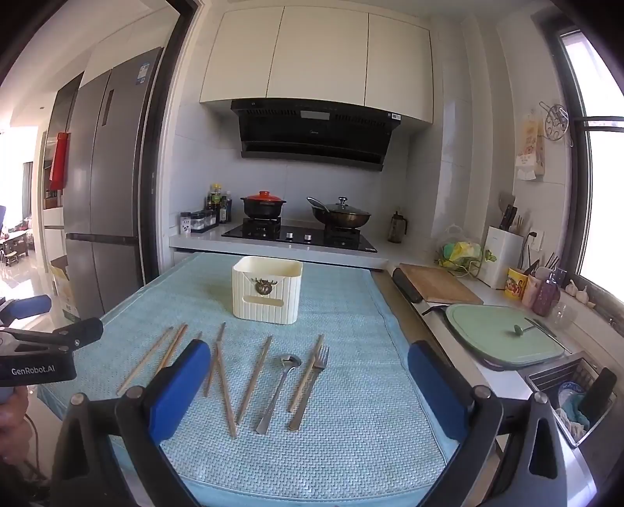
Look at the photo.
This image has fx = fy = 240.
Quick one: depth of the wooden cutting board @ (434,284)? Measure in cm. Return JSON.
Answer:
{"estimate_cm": 69.4}
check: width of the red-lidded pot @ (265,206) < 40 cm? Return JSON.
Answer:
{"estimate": true}
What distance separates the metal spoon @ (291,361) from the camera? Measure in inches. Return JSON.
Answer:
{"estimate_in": 16.9}
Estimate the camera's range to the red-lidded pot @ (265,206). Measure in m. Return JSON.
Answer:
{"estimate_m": 1.190}
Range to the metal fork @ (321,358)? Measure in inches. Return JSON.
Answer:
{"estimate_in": 17.9}
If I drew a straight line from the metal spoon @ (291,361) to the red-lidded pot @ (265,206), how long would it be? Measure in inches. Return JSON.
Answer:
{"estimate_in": 36.5}
